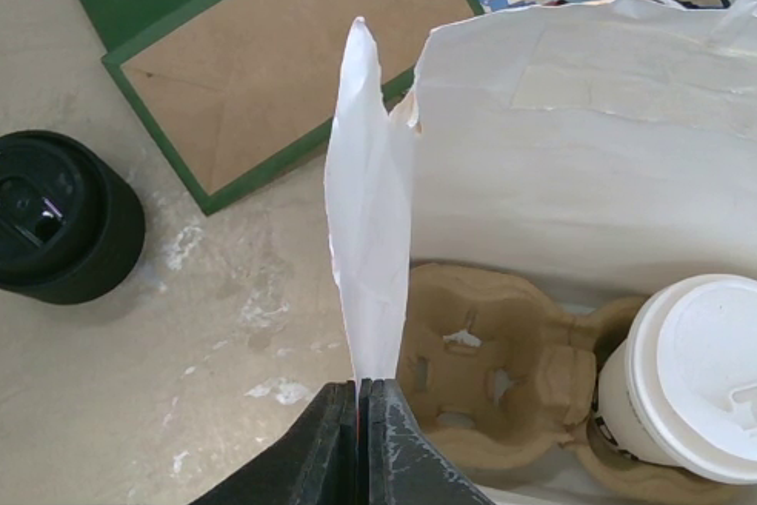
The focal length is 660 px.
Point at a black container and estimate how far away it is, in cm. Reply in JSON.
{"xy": [40, 207], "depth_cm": 33.9}
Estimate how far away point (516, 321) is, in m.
0.369
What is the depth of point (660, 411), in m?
0.272
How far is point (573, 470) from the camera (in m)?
0.387
